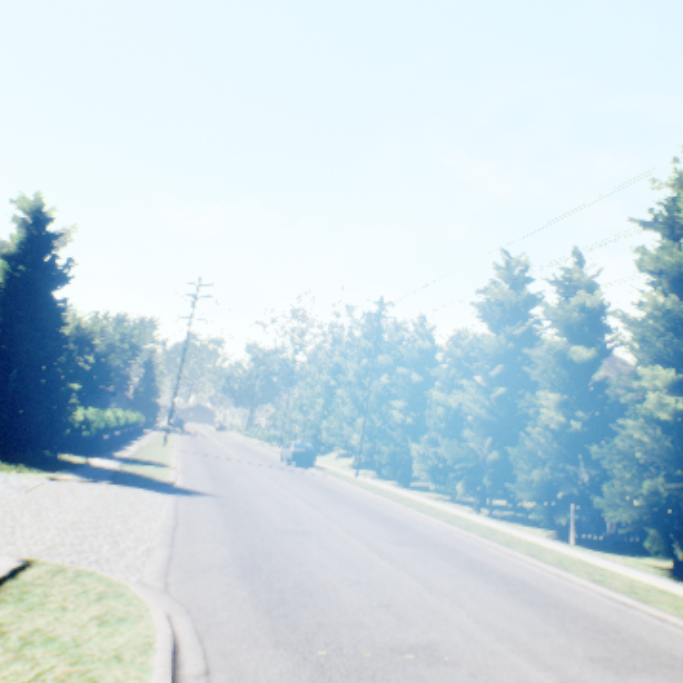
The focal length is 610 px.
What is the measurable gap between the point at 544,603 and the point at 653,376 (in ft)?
29.1

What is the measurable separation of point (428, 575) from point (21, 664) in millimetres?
8302

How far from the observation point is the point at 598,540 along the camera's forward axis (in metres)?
20.4

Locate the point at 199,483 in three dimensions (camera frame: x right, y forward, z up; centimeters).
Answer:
(-521, 2351, -520)

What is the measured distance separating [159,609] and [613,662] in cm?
595

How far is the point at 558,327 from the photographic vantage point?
23339mm

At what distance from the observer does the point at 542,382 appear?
2341 cm

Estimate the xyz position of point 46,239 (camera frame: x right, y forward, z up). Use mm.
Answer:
(-11611, 24506, 4108)

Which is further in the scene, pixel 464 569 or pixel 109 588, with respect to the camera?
pixel 464 569

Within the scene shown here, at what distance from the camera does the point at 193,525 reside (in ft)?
46.7

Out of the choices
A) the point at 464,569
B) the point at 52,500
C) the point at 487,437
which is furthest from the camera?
the point at 487,437

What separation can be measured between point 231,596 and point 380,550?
20.1 feet

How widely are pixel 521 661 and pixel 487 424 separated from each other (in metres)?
20.1

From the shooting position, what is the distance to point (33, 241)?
81.9ft

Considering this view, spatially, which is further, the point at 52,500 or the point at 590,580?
the point at 52,500

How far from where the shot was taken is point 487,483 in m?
25.8

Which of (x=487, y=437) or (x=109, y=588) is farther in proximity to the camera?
(x=487, y=437)

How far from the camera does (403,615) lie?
927 cm

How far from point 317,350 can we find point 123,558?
61983 millimetres

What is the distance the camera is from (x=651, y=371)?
17174 mm

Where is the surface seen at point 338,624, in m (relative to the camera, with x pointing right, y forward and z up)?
(-0.01, 8.43, -3.71)

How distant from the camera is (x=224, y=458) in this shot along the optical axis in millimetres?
40162

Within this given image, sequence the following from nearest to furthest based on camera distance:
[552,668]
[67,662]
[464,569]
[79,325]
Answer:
1. [67,662]
2. [552,668]
3. [464,569]
4. [79,325]
